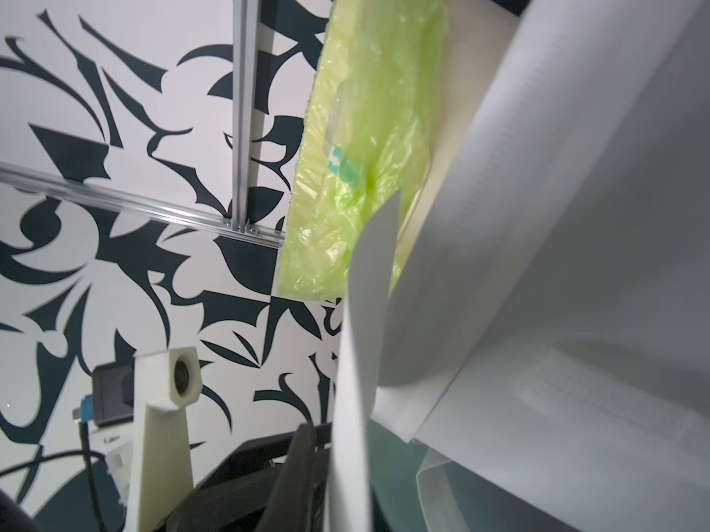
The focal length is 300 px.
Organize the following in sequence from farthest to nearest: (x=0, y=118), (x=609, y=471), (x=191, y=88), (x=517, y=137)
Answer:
(x=0, y=118) > (x=191, y=88) > (x=609, y=471) > (x=517, y=137)

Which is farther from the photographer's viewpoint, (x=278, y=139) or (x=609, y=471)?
(x=278, y=139)

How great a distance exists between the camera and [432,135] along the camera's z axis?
149 mm

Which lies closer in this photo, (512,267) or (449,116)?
(512,267)

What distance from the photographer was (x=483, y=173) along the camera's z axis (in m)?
0.102

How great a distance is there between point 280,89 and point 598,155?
47.8cm

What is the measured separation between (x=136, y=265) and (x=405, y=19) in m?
0.720

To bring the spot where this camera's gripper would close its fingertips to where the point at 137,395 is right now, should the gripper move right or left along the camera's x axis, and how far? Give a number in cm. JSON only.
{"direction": "left", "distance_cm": 10.5}

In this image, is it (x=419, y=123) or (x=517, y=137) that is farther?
(x=419, y=123)

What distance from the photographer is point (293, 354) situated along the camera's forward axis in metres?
0.667

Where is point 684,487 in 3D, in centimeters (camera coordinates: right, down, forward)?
(11.4, 7.2, 11.3)

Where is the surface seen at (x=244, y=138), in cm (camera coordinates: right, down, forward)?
(-19.1, -20.3, 50.0)

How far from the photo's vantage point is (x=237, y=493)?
13.8 cm

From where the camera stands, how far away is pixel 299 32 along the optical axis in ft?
1.320

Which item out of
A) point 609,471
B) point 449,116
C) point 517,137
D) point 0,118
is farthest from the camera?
point 0,118

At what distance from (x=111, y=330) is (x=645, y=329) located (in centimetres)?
74.7

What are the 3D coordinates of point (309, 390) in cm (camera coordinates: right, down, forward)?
(-10.3, 25.6, 64.7)

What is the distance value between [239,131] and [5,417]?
597 millimetres

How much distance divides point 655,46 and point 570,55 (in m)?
0.016

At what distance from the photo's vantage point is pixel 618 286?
0.096 metres

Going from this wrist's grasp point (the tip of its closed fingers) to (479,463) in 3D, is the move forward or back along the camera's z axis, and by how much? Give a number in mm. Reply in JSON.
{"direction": "forward", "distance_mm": 38}

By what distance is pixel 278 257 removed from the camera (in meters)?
0.752

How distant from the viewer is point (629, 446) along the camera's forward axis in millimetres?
113

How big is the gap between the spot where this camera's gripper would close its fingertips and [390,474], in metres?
0.107

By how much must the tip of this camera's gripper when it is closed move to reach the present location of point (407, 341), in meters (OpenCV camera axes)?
(0.028, -0.022, 0.033)

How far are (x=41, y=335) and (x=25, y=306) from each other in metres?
0.068

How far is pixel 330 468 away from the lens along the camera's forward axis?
0.077 metres
